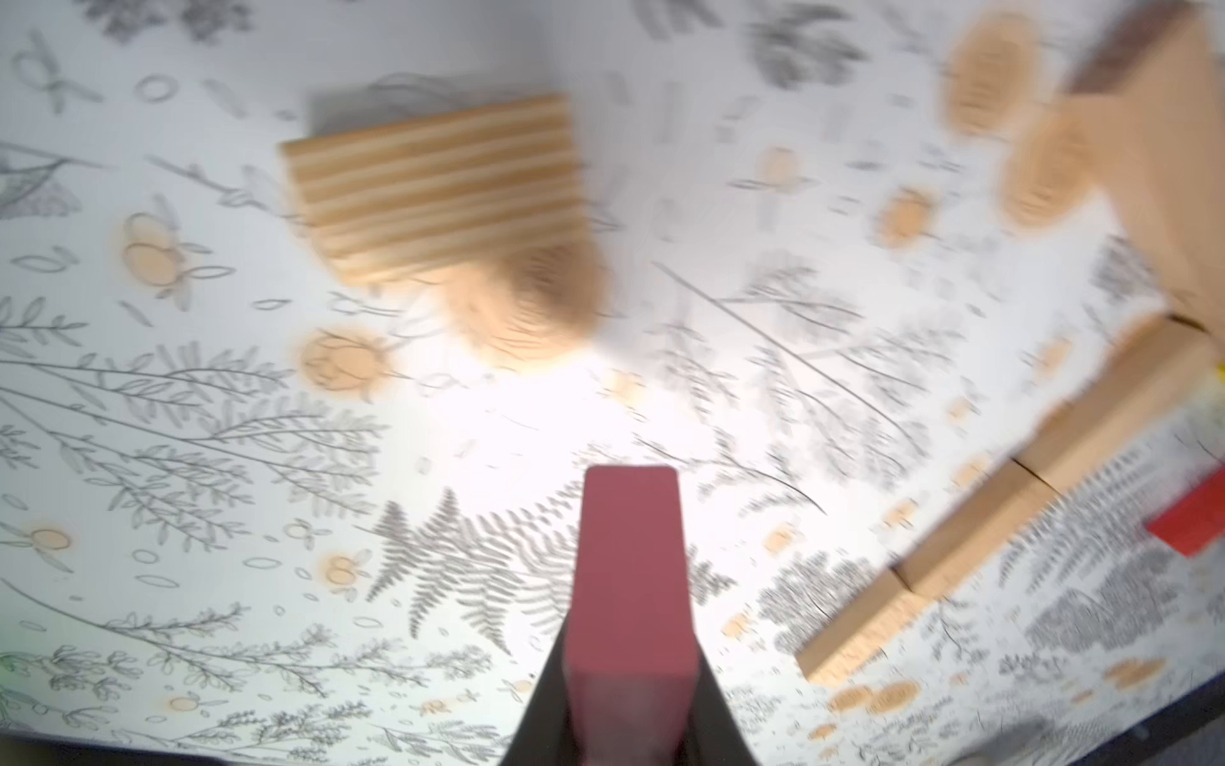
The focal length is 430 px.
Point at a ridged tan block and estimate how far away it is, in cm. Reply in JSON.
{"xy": [887, 608], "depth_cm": 21.7}
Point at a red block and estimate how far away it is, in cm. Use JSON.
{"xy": [631, 645], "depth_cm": 6.1}
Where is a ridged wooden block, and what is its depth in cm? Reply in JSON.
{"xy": [418, 195], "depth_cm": 9.5}
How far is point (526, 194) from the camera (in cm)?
9.9
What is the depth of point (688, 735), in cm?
6.5
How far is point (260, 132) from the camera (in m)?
0.096
